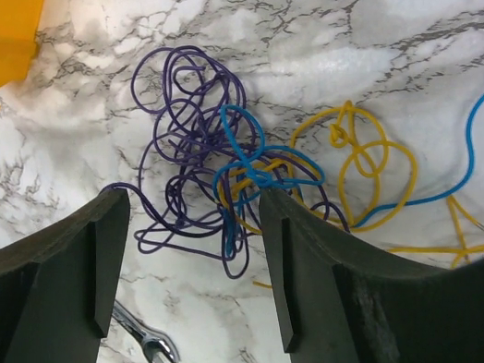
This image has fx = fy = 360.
Query: If the left and right halves of the photo were swapped, would the small wrench seen at [155, 344] end up in the left half?
Result: No
Query: Pushing the small wrench seen at [155, 344] from its left side in the image, would it travel toward the edge or the middle of the photo?
Result: The middle
